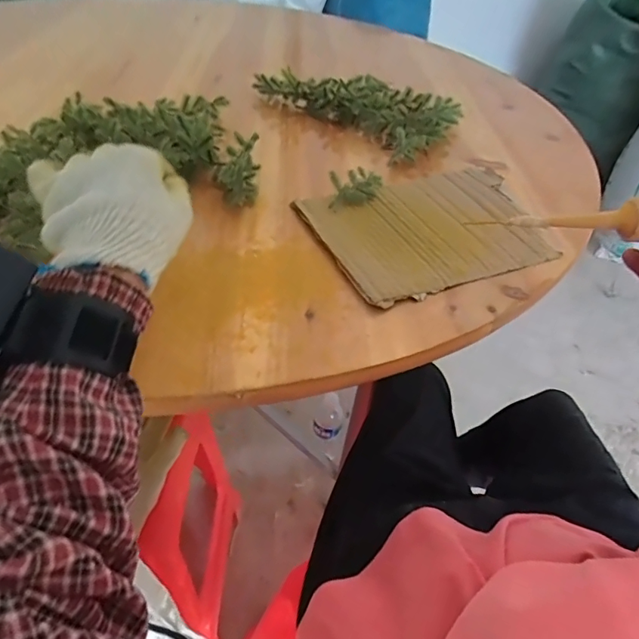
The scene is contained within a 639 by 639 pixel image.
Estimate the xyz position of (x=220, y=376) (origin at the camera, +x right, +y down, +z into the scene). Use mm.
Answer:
(-70, 40, 340)

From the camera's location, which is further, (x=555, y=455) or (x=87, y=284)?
(x=555, y=455)

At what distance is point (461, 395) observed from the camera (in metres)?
1.325

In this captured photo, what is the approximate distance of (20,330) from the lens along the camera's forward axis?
0.227 meters

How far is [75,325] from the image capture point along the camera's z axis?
23.1 cm

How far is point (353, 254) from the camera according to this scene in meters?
0.446

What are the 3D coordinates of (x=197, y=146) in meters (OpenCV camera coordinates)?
(-0.132, -0.187, 0.519)

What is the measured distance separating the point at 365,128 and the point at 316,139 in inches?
3.09

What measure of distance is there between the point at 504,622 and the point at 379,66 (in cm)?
115.2

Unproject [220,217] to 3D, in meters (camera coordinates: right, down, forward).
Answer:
(-0.102, -0.105, 0.495)

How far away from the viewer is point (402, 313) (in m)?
0.407

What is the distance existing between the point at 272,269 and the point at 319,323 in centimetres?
7.8

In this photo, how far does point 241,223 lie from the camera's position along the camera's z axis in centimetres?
48.8

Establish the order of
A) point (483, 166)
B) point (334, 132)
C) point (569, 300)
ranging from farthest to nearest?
point (569, 300), point (334, 132), point (483, 166)

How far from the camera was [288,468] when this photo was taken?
1.110 metres

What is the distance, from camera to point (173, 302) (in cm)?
38.8

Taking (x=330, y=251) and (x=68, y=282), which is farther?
(x=330, y=251)

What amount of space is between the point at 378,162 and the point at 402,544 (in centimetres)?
49.2

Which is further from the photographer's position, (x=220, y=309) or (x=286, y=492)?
(x=286, y=492)

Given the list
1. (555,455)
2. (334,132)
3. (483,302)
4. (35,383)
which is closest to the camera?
(35,383)

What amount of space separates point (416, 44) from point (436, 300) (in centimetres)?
84.3

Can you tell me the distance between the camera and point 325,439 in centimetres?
103.9

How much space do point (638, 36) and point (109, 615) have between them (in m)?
2.278
